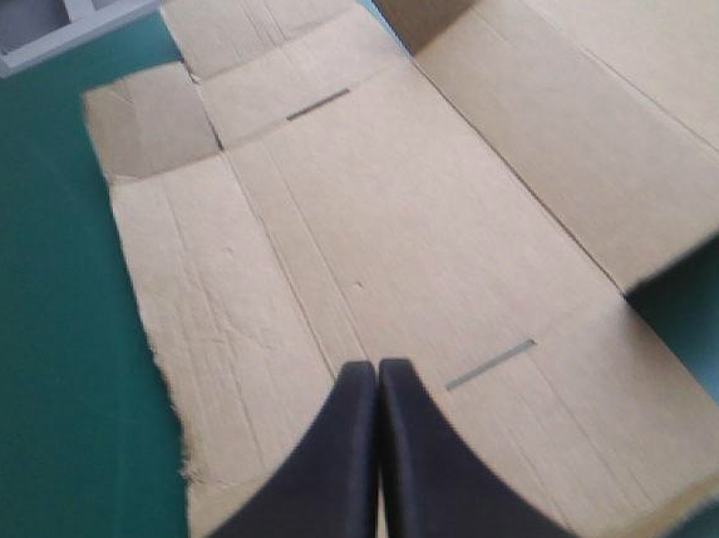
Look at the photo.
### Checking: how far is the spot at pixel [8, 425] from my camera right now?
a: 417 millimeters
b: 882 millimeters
a

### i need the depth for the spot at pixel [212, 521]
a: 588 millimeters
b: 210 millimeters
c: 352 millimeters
c

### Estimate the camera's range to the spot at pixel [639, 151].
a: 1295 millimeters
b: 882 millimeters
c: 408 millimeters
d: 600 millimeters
c

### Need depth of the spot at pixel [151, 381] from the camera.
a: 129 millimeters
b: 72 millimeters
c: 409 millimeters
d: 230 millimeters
c

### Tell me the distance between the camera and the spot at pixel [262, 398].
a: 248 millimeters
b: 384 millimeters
b

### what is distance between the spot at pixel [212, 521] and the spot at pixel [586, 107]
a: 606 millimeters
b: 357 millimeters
b

